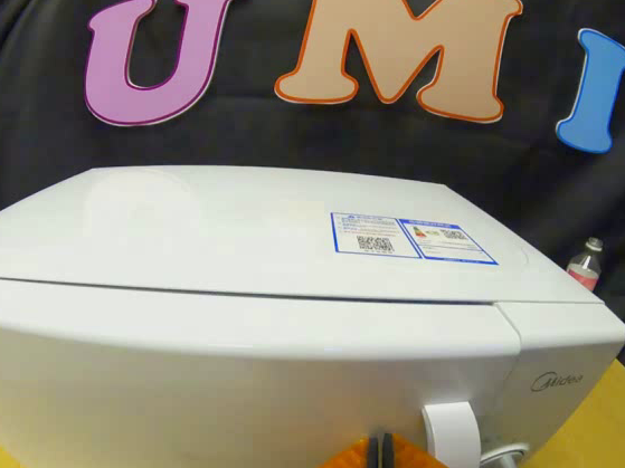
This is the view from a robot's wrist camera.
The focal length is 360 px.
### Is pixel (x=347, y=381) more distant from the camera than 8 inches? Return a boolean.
False

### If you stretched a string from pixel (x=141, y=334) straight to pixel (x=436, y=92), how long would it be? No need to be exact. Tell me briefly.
approx 21 inches

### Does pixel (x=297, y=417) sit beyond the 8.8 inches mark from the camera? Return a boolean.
False

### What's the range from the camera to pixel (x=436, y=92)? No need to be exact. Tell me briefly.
About 19 inches from the camera.

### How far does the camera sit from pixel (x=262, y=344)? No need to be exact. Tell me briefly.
About 4 inches from the camera.

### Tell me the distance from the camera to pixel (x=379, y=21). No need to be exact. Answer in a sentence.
It's 18 inches away.

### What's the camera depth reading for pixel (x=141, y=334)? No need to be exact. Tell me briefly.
Estimated at 4 inches.

